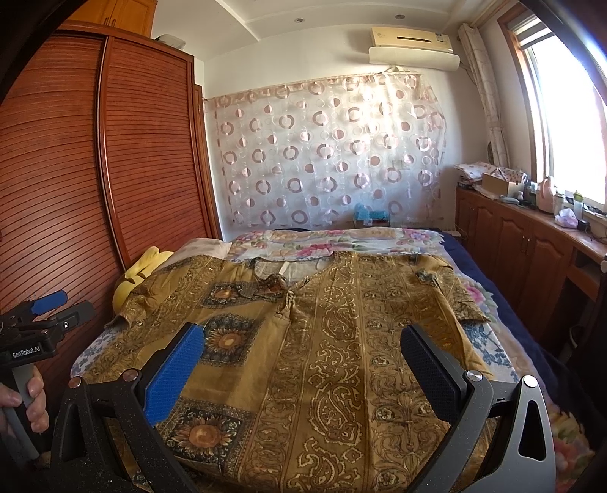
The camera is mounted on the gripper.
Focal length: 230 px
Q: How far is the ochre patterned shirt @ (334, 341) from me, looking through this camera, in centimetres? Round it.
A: I'd say 28 cm.
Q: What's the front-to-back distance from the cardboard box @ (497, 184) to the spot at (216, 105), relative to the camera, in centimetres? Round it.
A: I'd say 68 cm.
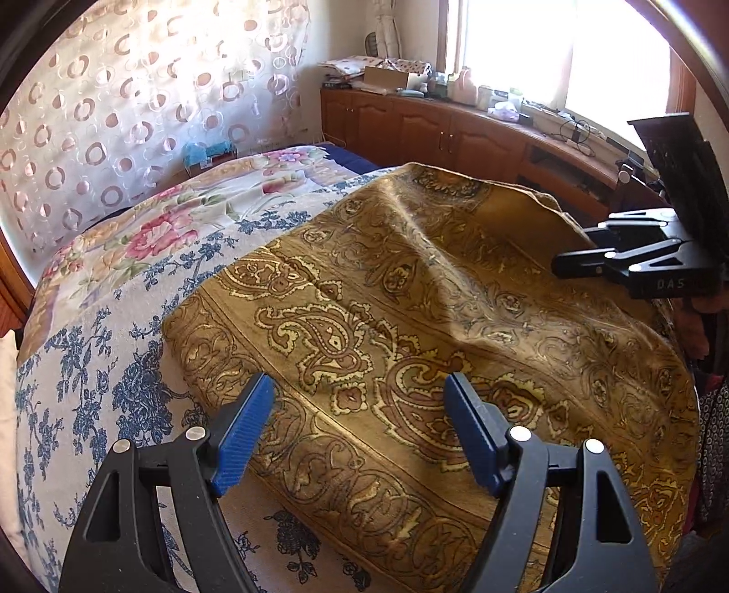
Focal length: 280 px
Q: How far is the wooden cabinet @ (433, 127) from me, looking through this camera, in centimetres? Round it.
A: I'd say 111 cm.
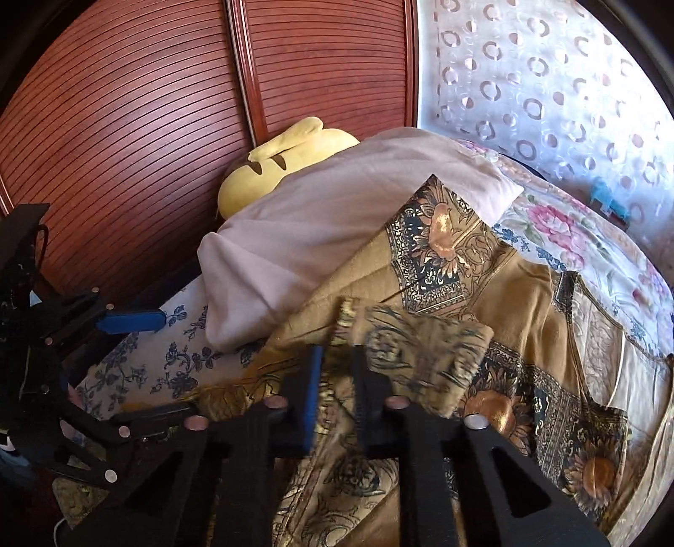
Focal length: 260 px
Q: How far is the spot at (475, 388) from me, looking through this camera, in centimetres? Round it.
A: I'd say 13 cm.
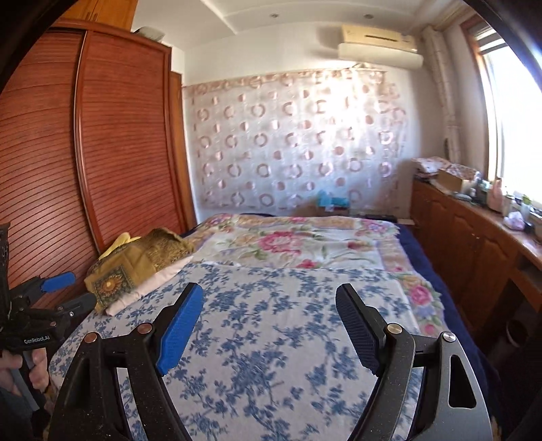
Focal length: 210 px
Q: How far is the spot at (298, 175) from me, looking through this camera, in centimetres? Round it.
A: I'd say 197 cm.
